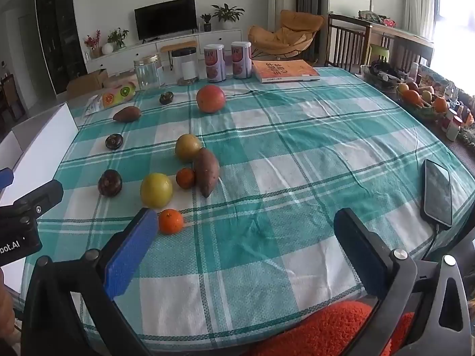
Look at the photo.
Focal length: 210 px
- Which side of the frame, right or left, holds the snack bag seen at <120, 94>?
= left
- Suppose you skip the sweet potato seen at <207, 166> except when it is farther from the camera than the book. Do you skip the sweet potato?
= yes
